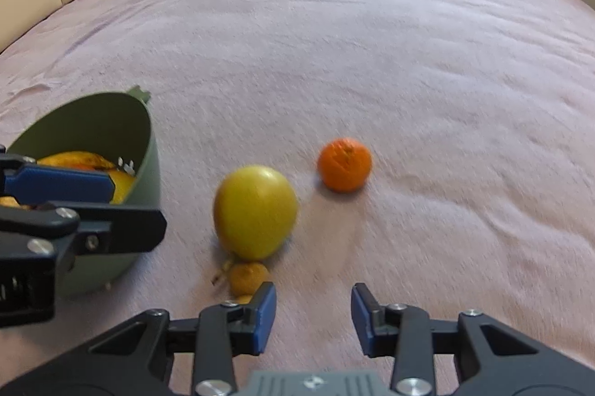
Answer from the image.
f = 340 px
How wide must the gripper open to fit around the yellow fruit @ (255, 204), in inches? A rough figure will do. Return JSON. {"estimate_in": 2}
